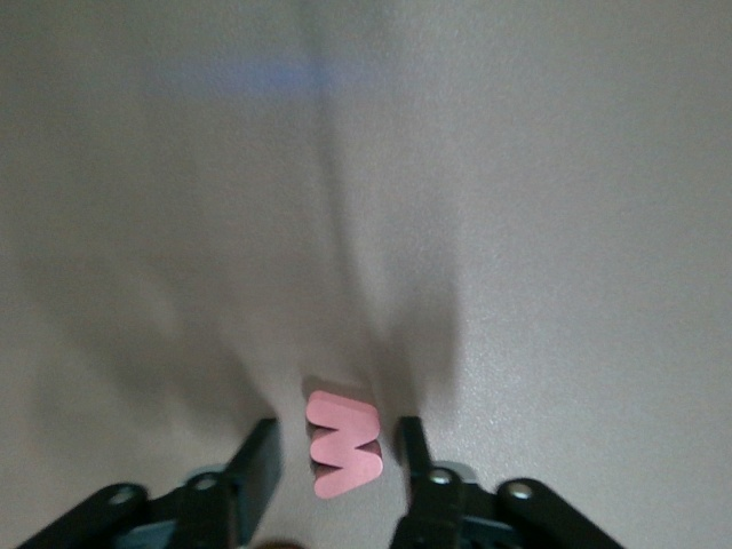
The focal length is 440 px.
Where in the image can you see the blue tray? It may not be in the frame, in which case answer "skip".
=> skip
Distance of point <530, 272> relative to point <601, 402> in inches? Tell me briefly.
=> ~2.2 in
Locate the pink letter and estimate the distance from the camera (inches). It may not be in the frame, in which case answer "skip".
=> <342, 444>, 6.0 in
